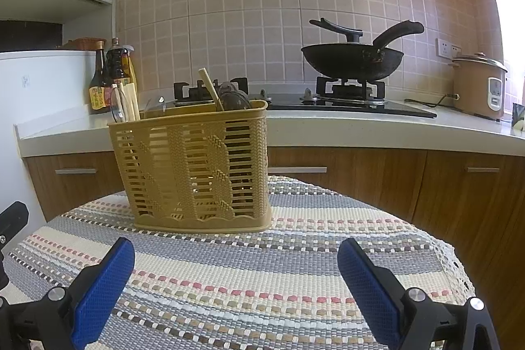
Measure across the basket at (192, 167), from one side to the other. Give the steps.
Physical size ≈ 16.3 cm
Edges: (187, 106), (195, 232)
Size in pixels = sqrt((195 - 187)^2 + (232 - 106)^2) = 126 px
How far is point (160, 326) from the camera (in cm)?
17.9
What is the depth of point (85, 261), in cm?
25.6
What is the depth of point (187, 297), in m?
0.211
